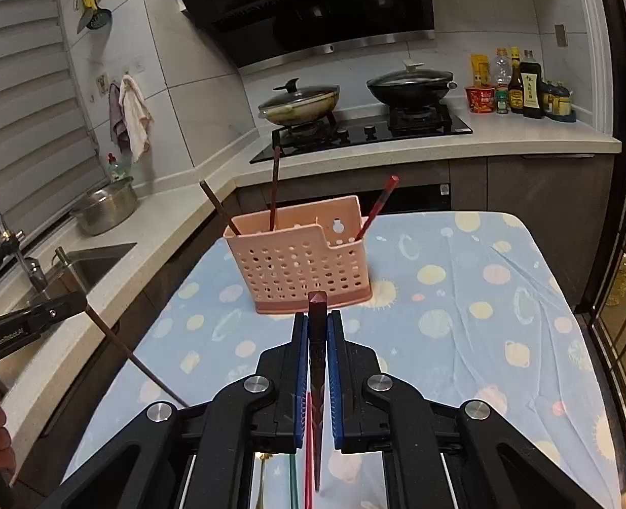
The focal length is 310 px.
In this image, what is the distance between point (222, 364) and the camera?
414 mm

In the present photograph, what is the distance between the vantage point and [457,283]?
0.440m

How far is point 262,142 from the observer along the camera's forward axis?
1332 mm

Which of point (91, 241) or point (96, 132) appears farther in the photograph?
point (96, 132)

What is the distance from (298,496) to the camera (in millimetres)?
245

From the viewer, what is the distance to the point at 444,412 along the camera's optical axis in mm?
64

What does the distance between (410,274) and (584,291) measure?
1095 millimetres

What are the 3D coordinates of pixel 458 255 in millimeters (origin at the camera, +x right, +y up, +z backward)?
(244, -3, -490)

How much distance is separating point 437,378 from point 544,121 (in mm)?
1065

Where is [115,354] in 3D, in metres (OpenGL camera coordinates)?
(-0.391, -0.199, -0.510)

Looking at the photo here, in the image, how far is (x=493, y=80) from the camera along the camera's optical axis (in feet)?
3.451

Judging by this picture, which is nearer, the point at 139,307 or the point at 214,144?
the point at 139,307

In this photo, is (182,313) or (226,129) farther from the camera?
(226,129)

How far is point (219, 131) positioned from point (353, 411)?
1271 millimetres

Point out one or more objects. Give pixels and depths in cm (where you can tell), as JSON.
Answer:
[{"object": "gold spoon", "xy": [259, 503], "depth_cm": 24.3}, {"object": "pink perforated utensil holder", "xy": [299, 259], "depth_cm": 42.0}, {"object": "dark red chopstick", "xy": [318, 361]}]

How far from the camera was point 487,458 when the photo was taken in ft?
0.144

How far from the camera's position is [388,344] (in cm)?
38.4

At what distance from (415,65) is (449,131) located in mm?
273
